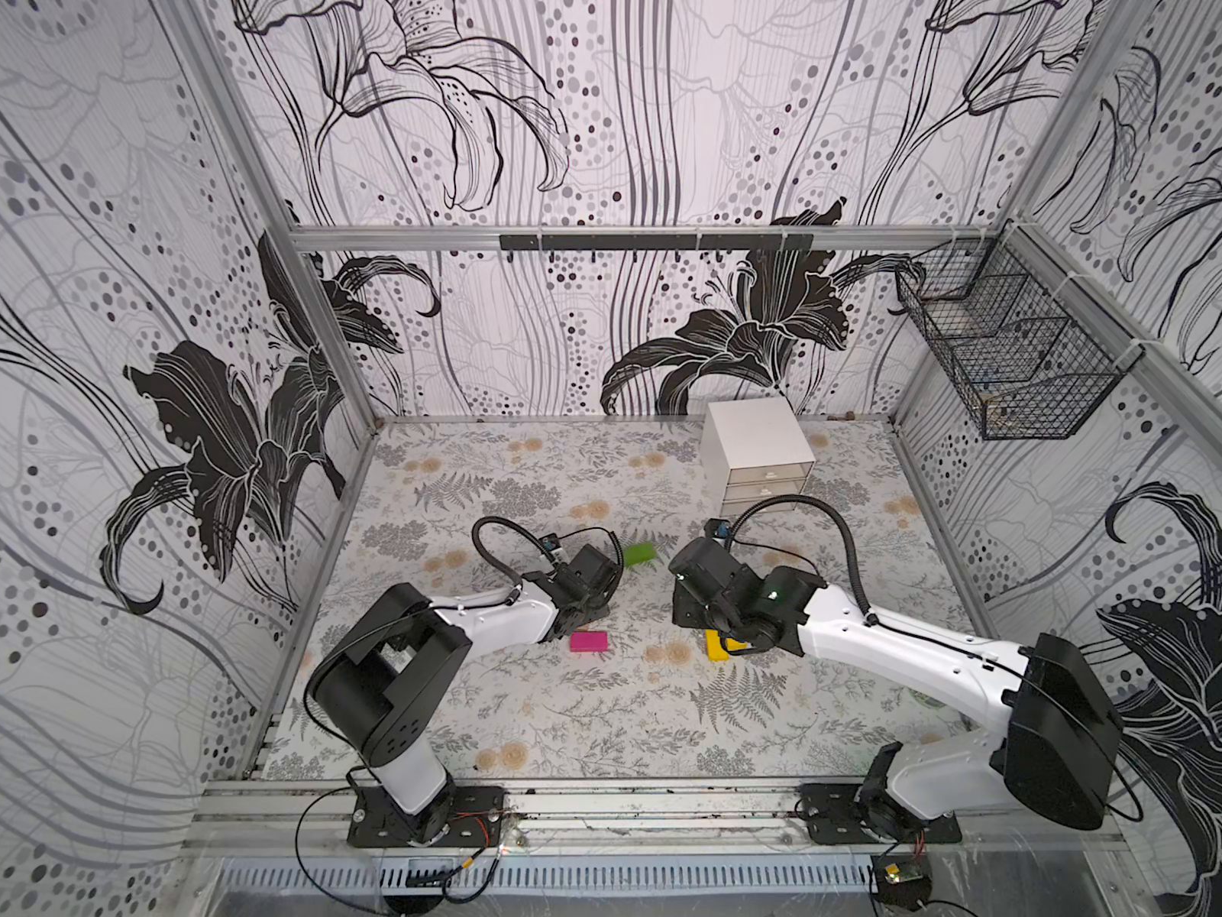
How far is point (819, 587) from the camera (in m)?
0.571
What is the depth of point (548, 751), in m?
0.808
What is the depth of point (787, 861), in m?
0.721
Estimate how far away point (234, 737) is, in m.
0.850
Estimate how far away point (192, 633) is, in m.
0.758
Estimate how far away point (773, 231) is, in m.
0.943
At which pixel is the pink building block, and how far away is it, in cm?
(586, 641), 90.9 cm
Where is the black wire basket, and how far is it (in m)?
(1021, 339), 0.906 m
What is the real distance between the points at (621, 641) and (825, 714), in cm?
32.5
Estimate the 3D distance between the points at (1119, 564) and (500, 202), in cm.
103.5
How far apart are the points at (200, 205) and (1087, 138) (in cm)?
123.8
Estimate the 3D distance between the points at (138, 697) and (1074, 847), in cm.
119.8
